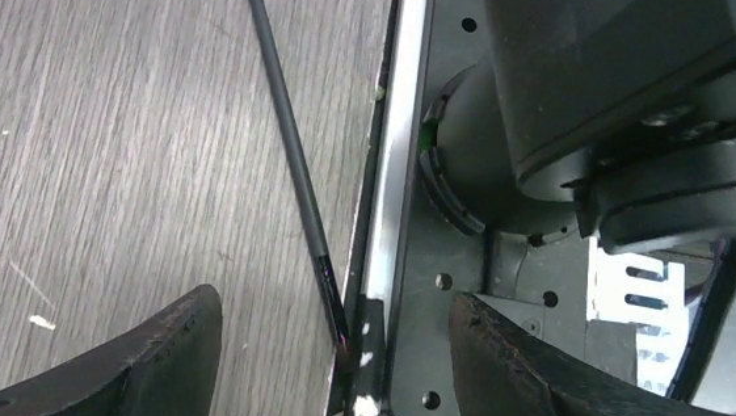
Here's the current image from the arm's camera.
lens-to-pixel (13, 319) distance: 17.4cm
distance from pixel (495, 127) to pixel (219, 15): 11.5cm
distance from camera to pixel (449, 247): 20.3cm
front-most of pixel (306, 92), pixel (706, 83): Pixel (706, 83)
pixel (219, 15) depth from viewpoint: 21.5cm
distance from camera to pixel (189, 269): 19.0cm
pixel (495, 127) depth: 16.7cm
